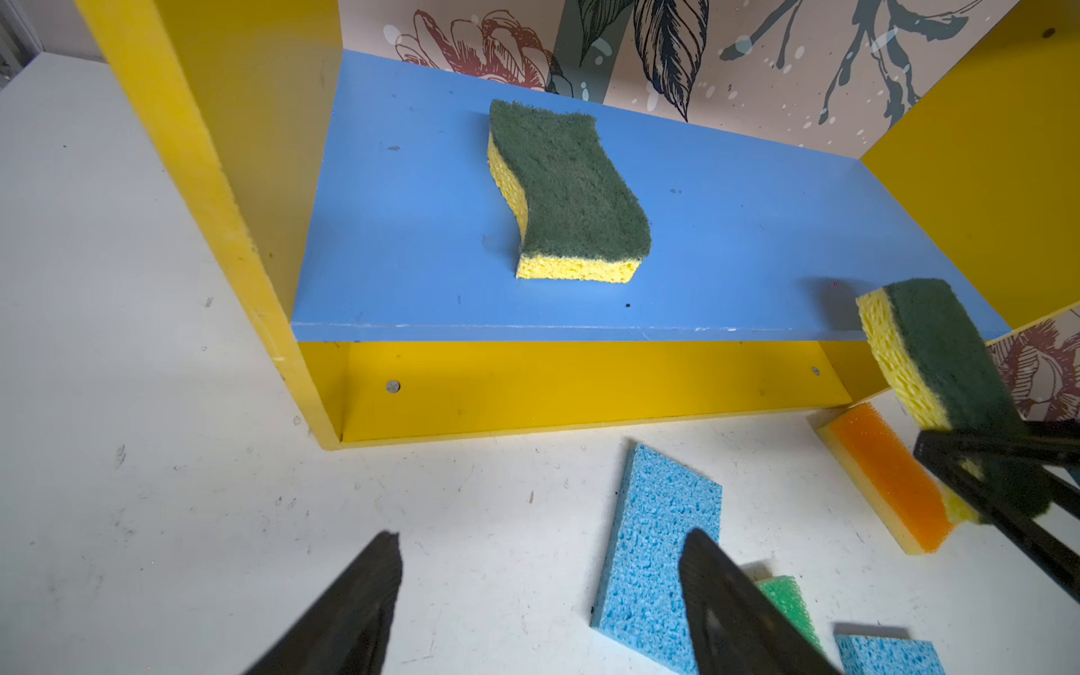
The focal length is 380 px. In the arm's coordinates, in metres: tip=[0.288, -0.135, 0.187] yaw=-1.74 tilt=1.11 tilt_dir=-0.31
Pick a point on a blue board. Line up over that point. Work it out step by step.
Blue board: pixel (782, 230)
Going straight down, the gripper lands at: (455, 592)
Offset right in the picture ~ 0.196 m
Offset up in the picture ~ 0.202 m
Picture right, in the arm's axes = (cos(yaw), sin(yaw)) = (cos(-1.74), sin(-1.74)) = (-0.168, -0.986)
Picture up, in the arm's axes = (-sin(yaw), cos(yaw)) = (0.986, -0.168)
Move = offset right * picture right + offset up * picture up = 0.196 * (-0.168, -0.986) + 0.202 * (0.986, -0.168) = (0.166, -0.227) m
New position = tip + move = (0.288, -0.135) + (0.166, -0.227) = (0.454, -0.362) m
Length of the move = sqrt(0.166**2 + (-0.227)**2) = 0.281 m
Lined up to begin with (within 0.02 m)? 0.281 >= 0.02, so no
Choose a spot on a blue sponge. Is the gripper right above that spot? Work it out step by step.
Blue sponge: pixel (669, 502)
Going straight down, the gripper lands at: (455, 592)
Offset right in the picture ~ 0.150 m
Offset up in the picture ~ 0.052 m
Picture right, in the arm's axes = (cos(yaw), sin(yaw)) = (cos(-1.74), sin(-1.74)) = (-0.168, -0.986)
Picture up, in the arm's axes = (-sin(yaw), cos(yaw)) = (0.986, -0.168)
Move = offset right * picture right + offset up * picture up = 0.150 * (-0.168, -0.986) + 0.052 * (0.986, -0.168) = (0.026, -0.157) m
New position = tip + move = (0.288, -0.135) + (0.026, -0.157) = (0.314, -0.292) m
Length of the move = sqrt(0.026**2 + (-0.157)**2) = 0.159 m
Lined up (within 0.02 m)? 0.159 >= 0.02, so no
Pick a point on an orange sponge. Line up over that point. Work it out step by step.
Orange sponge: pixel (894, 481)
Going straight down, the gripper lands at: (455, 592)
Offset right in the picture ~ 0.386 m
Offset up in the picture ~ 0.080 m
Picture right, in the arm's axes = (cos(yaw), sin(yaw)) = (cos(-1.74), sin(-1.74)) = (-0.168, -0.986)
Picture up, in the arm's axes = (-sin(yaw), cos(yaw)) = (0.986, -0.168)
Move = offset right * picture right + offset up * picture up = 0.386 * (-0.168, -0.986) + 0.080 * (0.986, -0.168) = (0.014, -0.394) m
New position = tip + move = (0.288, -0.135) + (0.014, -0.394) = (0.302, -0.529) m
Length of the move = sqrt(0.014**2 + (-0.394)**2) = 0.394 m
Lined up to begin with (within 0.02 m)? 0.394 >= 0.02, so no
